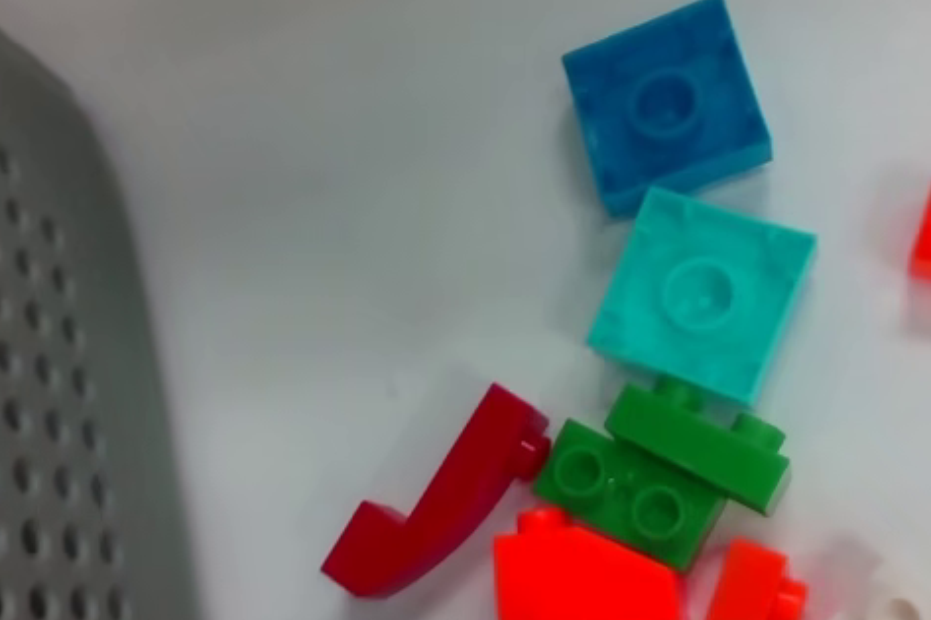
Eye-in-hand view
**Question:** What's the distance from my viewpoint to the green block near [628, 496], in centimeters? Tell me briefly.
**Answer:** Measured from the camera, the green block near [628, 496] is 21.1 centimeters away.

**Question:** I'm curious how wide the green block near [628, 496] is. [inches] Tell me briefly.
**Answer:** To fit around the green block near [628, 496], the fingers should spread 0.6 inches.

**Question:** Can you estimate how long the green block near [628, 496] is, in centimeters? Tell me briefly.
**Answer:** The estimate for the length of the green block near [628, 496] is 3.1 centimeters.

